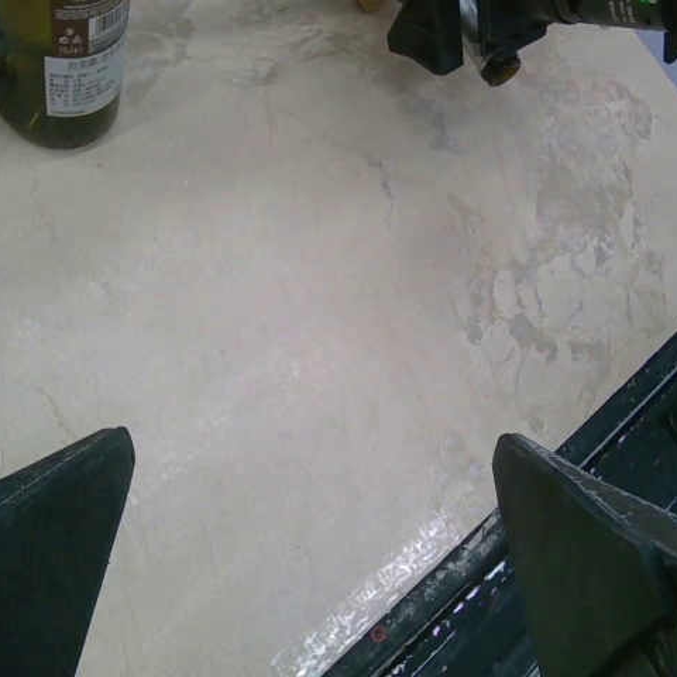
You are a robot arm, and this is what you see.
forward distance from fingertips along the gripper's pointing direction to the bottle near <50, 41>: 22.3 cm.
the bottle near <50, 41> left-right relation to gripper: Left.
